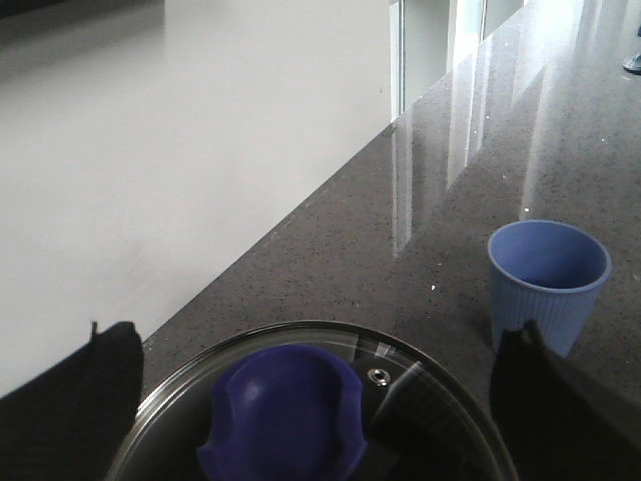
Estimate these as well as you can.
point 217,211 camera distance:
19 in.
farther of point 536,23 and point 177,411:
Point 536,23.
point 580,290 observed depth:
13 in.
point 265,218 camera distance:
22 in.
lens-to-point 83,71 distance:
13 in.
point 204,330 distance from lens:
19 in.
